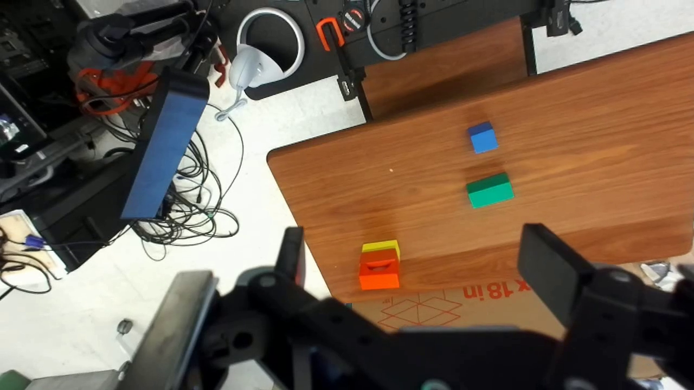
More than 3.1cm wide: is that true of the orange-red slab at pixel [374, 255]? yes
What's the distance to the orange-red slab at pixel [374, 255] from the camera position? 69.2cm
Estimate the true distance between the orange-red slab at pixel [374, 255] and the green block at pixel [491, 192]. 22.4cm
